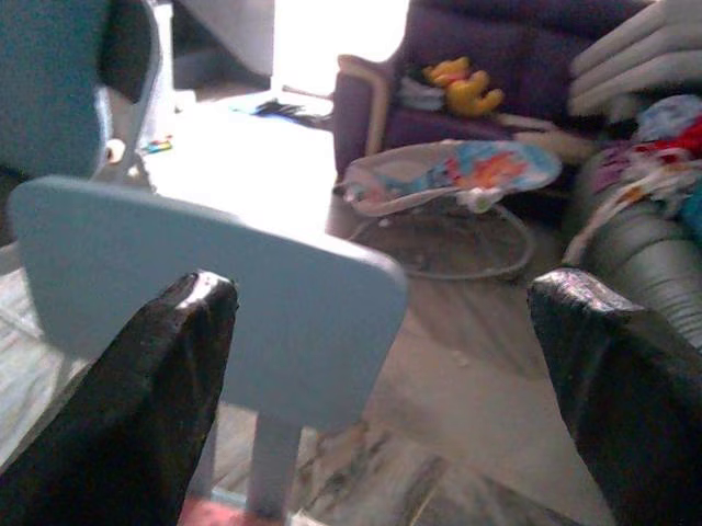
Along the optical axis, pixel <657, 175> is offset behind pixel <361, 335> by 663 millimetres.
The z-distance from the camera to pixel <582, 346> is 81 millimetres.
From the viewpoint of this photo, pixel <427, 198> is 1242 millimetres away.
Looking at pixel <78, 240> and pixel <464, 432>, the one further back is pixel <464, 432>.
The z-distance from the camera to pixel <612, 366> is 73 millimetres.
